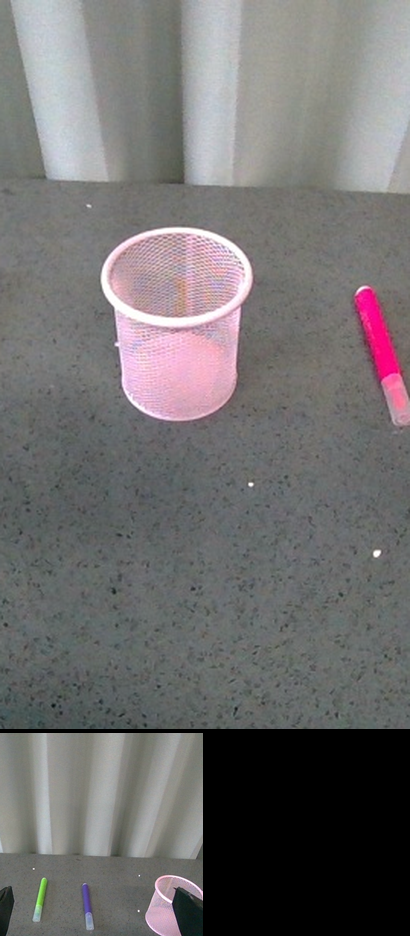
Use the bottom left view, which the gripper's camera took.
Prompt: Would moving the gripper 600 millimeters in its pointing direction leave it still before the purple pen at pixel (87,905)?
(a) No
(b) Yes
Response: (a) No

